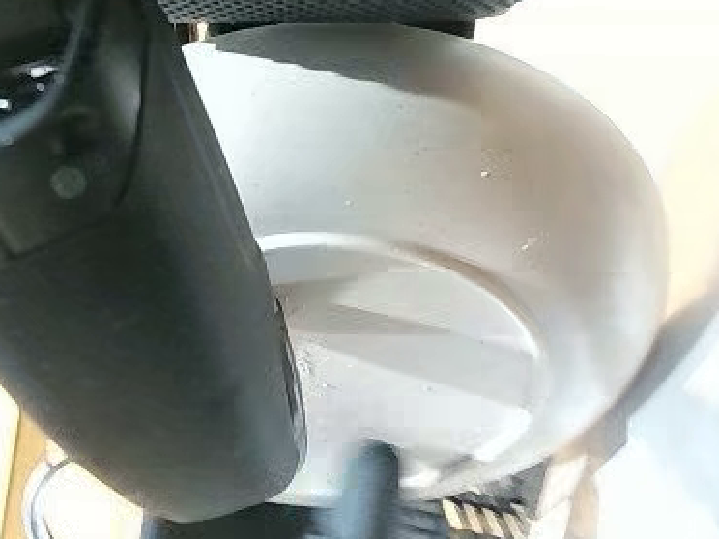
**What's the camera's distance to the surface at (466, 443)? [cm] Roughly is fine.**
Estimated at 16 centimeters.

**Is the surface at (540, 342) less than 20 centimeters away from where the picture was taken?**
yes

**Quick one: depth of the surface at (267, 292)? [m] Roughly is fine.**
I'd estimate 0.08 meters.

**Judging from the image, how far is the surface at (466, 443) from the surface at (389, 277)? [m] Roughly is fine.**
Around 0.06 meters.

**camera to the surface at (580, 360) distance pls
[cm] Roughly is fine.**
14 centimeters, roughly.

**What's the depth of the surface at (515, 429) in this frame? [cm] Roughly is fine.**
15 centimeters or so.

